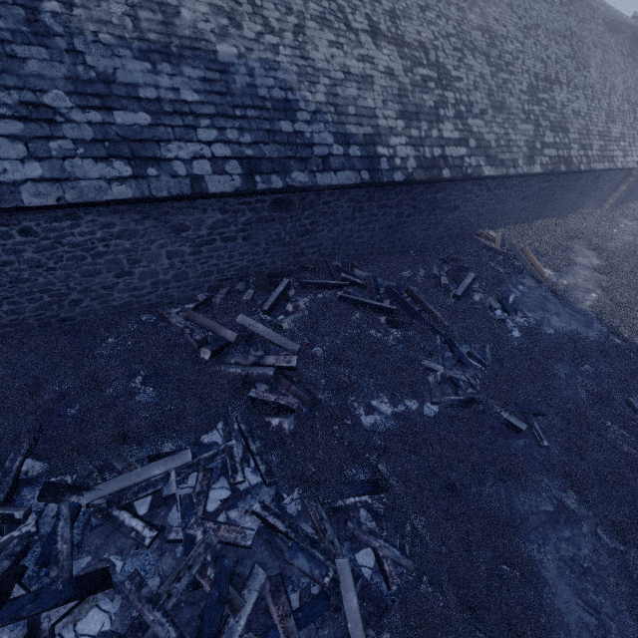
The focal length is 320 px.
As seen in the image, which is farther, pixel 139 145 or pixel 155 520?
pixel 139 145

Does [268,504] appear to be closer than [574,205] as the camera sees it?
Yes

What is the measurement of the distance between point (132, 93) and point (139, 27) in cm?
123

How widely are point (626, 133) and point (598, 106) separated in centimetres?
373

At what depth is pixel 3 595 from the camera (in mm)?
3611

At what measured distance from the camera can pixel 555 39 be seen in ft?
47.1

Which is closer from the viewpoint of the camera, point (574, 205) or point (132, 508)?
point (132, 508)

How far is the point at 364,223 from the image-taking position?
29.9 feet

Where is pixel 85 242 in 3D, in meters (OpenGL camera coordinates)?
(-4.03, 1.32, -5.50)

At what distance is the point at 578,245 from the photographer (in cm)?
1548

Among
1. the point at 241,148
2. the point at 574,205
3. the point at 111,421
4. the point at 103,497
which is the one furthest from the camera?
the point at 574,205

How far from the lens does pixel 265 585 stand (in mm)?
4141

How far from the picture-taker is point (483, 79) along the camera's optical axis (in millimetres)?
11109

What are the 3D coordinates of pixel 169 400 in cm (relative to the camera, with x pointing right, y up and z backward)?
(-259, -141, -555)

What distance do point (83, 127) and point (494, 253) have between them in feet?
42.0

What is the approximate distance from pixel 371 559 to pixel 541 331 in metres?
7.99

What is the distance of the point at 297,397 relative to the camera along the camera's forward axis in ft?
20.1

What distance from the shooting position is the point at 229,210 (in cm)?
658

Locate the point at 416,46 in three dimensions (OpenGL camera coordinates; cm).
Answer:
(284, 797, -933)

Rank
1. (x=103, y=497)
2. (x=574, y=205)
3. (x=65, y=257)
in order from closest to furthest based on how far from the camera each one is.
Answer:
(x=103, y=497), (x=65, y=257), (x=574, y=205)

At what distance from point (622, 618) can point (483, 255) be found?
1012cm

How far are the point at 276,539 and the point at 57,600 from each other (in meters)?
2.57

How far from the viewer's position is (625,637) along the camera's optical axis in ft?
15.1
